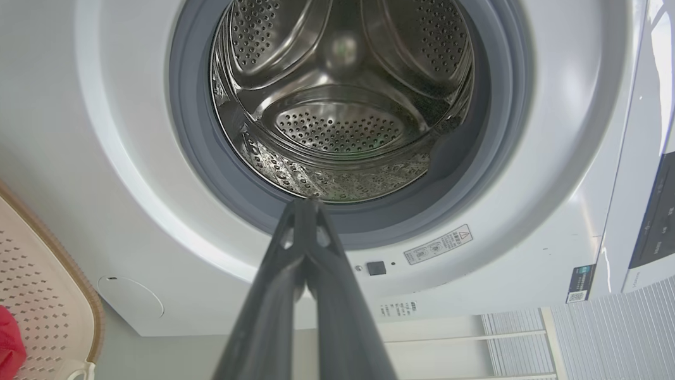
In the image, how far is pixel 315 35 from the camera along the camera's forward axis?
61.1 cm

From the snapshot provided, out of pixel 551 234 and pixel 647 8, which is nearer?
pixel 647 8

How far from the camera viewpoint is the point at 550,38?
26.4 cm

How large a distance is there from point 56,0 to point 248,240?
313 mm

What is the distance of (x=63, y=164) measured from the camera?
33.5cm

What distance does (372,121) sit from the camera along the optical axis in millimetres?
718

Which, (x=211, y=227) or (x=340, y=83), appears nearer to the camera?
(x=211, y=227)

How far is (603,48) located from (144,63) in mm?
405

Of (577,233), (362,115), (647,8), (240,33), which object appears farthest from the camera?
(362,115)

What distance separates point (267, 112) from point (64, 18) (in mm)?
470

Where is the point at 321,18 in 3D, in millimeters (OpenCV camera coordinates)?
(-31, -327, 592)

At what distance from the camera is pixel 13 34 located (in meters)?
0.255

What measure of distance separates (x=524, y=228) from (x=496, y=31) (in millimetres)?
211

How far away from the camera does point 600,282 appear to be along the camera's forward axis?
39.1 cm

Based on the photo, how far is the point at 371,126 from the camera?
727mm

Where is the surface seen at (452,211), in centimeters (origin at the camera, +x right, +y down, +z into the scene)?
(12.9, 2.4, 36.6)

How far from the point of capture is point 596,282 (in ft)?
1.288

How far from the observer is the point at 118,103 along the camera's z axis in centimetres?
30.9

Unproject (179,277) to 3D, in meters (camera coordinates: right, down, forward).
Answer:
(-0.228, 0.127, 0.431)

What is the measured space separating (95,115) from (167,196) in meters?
0.119

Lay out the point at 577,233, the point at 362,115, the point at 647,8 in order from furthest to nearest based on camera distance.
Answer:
1. the point at 362,115
2. the point at 577,233
3. the point at 647,8

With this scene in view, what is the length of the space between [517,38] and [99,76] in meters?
0.388

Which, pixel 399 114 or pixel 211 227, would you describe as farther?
pixel 399 114
